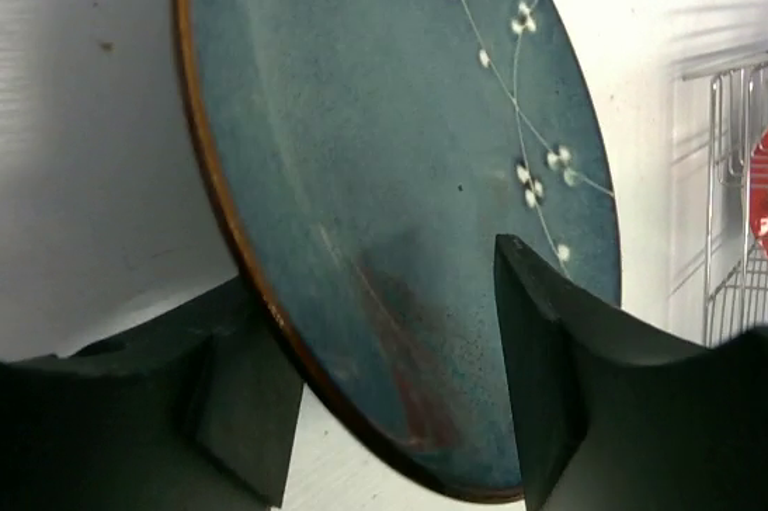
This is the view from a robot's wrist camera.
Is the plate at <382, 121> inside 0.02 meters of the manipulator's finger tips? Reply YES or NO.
NO.
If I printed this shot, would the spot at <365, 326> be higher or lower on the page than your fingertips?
Lower.
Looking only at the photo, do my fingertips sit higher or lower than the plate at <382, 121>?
Lower.
